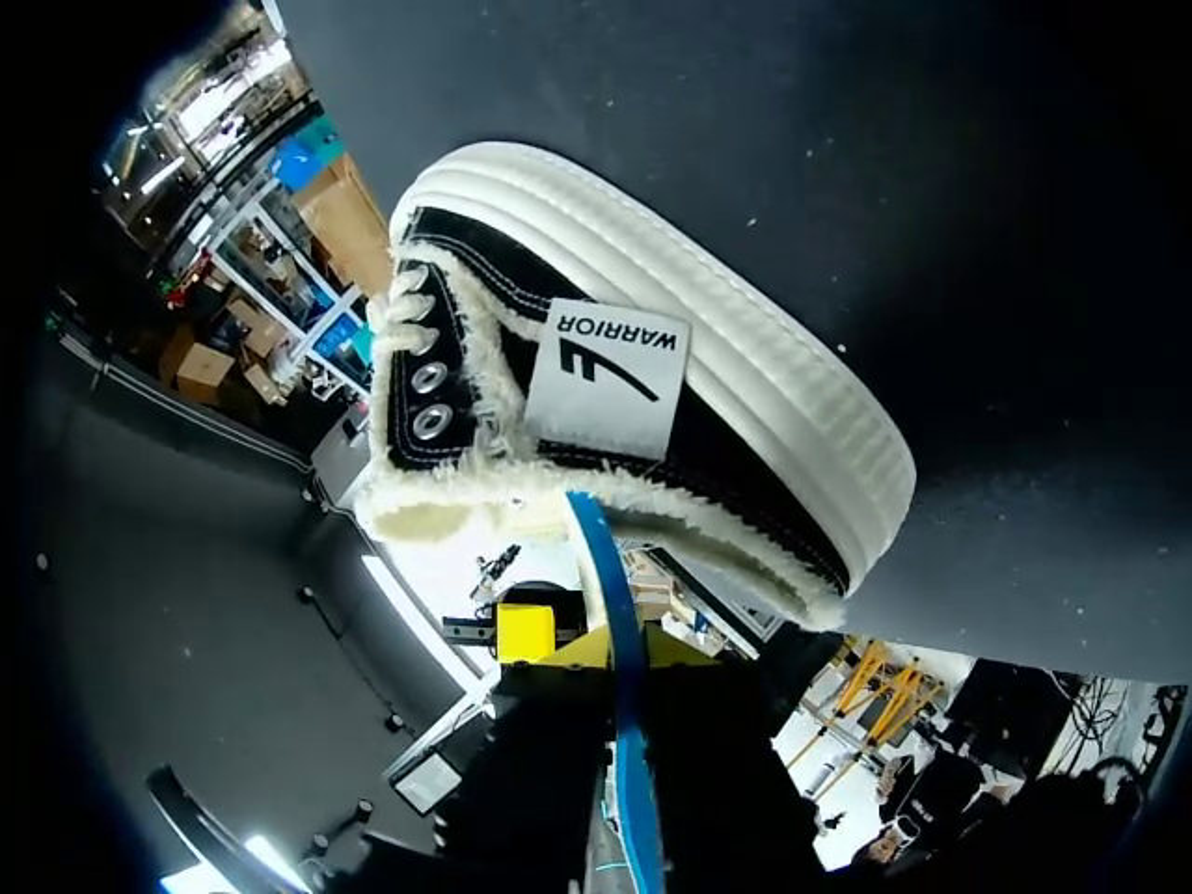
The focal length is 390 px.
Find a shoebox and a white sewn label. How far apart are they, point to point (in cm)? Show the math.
Shoebox: pixel (338, 205), depth ≈ 47.8 cm
White sewn label: pixel (609, 364), depth ≈ 9.1 cm
Difference across the image ≈ 75.4 cm
Depth difference = 47.8 − 9.1 = 38.7 cm
Straight-line distance = √(difference across the image² + depth difference²) = √(75.4² + 38.7²) = 84.8 cm
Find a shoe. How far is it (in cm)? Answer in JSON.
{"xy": [779, 485], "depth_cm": 8.7}
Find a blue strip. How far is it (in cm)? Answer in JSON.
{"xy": [630, 773], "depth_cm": 7.6}
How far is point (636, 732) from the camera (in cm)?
8.1
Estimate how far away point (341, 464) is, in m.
3.71
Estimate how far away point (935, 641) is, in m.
0.14
